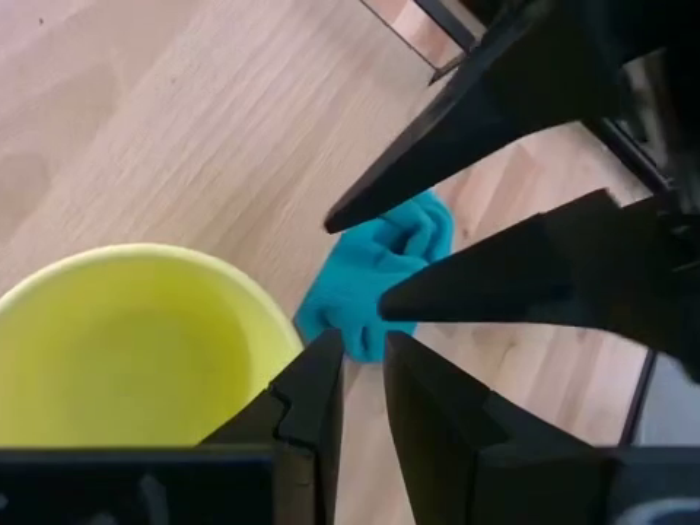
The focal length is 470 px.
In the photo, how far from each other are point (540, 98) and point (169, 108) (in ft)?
0.55

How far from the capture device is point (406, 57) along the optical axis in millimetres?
268

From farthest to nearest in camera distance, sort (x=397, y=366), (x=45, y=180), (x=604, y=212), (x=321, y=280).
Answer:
(x=321, y=280)
(x=45, y=180)
(x=604, y=212)
(x=397, y=366)

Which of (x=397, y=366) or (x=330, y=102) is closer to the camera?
(x=397, y=366)

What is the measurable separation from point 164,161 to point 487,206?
1.150ft

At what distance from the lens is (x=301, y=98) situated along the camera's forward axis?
23.7cm

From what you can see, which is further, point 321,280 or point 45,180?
point 321,280

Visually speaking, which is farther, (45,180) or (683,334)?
(45,180)

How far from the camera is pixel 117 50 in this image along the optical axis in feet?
0.65

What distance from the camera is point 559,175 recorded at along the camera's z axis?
0.53 meters

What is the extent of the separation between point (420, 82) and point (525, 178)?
275mm

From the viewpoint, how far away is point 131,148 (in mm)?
199

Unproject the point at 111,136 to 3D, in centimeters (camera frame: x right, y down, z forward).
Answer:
(-10.2, -5.4, 19.5)

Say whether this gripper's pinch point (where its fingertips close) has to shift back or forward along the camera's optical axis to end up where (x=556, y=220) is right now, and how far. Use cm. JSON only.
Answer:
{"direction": "forward", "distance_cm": 2.8}

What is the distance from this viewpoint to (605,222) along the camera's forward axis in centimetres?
12.9

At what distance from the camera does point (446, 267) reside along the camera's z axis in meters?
0.14

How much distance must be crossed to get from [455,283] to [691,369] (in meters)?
0.06

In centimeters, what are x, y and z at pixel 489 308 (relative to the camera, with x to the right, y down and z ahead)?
(3.6, 1.2, 12.6)

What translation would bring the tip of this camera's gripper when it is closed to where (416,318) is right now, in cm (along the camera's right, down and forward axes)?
(1.5, -0.4, 2.5)

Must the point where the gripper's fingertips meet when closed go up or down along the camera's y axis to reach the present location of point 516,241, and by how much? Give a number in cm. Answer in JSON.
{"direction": "up", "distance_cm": 2.6}

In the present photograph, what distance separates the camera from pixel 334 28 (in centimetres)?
24.9

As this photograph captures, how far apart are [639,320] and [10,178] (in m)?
0.21

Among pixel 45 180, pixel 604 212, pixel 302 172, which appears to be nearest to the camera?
pixel 604 212

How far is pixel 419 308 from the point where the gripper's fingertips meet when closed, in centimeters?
2.9

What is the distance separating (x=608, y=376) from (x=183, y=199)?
0.51 m

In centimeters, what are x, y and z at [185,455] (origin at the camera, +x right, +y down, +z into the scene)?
(-1.2, 1.4, 3.4)

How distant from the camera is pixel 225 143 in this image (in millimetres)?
217
